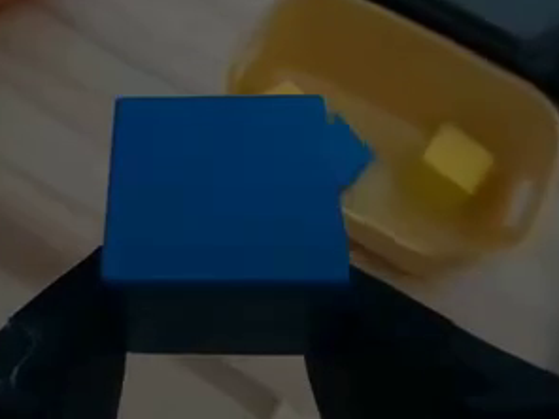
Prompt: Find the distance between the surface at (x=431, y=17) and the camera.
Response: 408 millimeters

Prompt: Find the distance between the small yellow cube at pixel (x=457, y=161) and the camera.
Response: 334 millimeters

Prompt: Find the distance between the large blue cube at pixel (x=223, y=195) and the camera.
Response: 88 millimeters

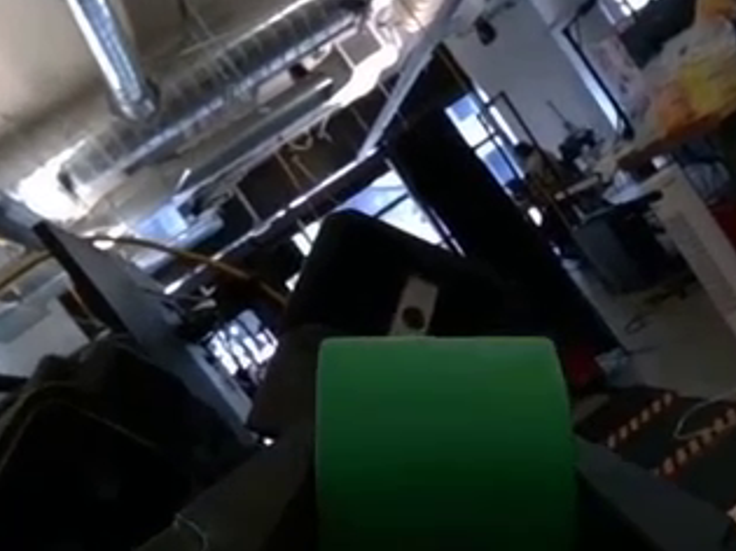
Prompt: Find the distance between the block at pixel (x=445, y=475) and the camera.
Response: 88 millimeters

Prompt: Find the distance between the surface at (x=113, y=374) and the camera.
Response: 181 millimeters

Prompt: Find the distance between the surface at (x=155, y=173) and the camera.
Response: 5062 millimeters

